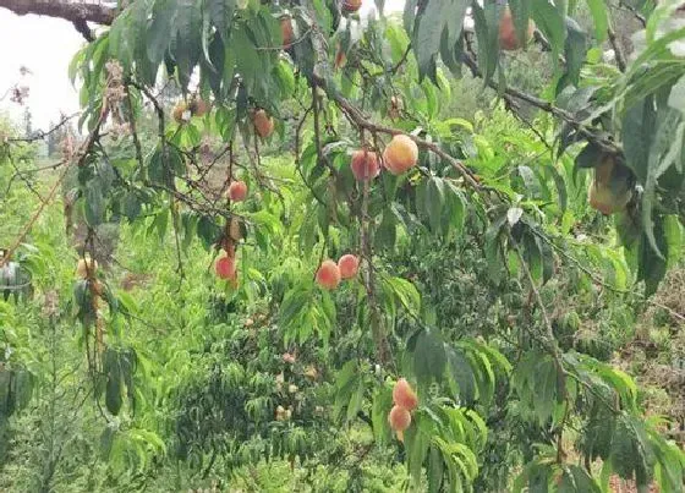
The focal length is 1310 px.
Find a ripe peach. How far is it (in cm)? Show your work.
Location: (510, 32)
Opposite edges: (504, 7), (516, 49)
Apparent size = sqrt((516 - 504)**2 + (49 - 7)**2) = 44 px
Physical size ~ 6.5 cm
Depth = focal length * physical size / apparent size = 1310 * 6.5 / 44 = 193.5 cm
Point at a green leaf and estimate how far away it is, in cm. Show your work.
Location: (573, 54)
Opposite edges: (558, 92), (576, 22)
Apparent size = sqrt((576 - 558)**2 + (92 - 22)**2) = 72 px
Physical size ~ 10.6 cm
Depth = focal length * physical size / apparent size = 1310 * 10.6 / 72 = 192.9 cm
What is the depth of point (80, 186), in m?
2.68
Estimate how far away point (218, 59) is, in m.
1.96
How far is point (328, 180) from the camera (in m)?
2.60
